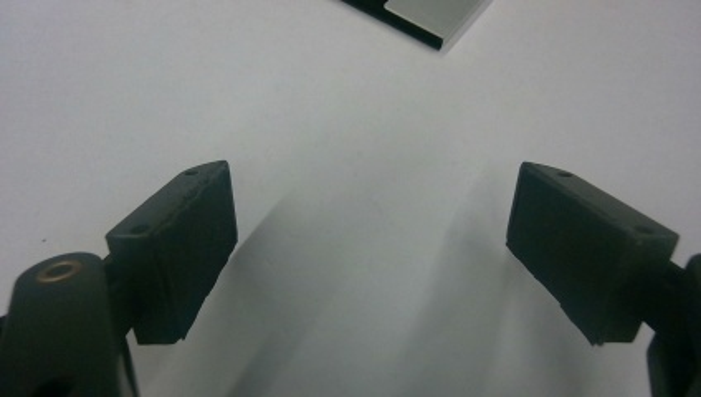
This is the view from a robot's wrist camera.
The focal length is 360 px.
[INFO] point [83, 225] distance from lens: 10.6 cm
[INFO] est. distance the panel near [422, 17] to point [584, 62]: 6.8 cm
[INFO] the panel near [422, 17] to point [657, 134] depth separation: 2.4 cm
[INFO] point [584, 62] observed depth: 14.2 cm
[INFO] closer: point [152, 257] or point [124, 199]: point [152, 257]
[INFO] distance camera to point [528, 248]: 9.1 cm
